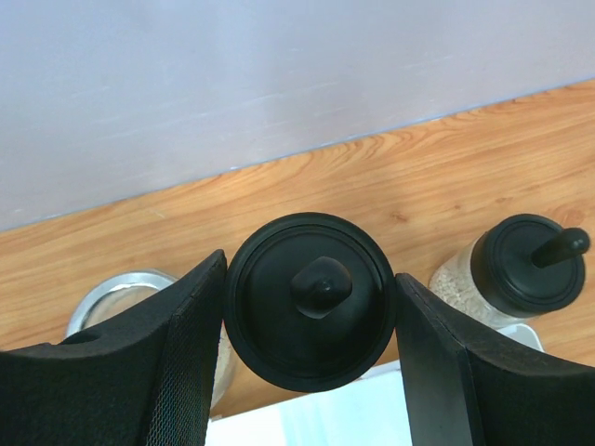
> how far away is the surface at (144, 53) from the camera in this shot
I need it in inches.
9.1in
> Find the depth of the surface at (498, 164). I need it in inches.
14.9in
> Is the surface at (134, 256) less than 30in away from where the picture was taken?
yes
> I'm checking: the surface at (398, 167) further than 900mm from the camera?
no
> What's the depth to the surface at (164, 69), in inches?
9.7in
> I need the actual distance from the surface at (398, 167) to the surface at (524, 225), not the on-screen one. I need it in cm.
15.5cm
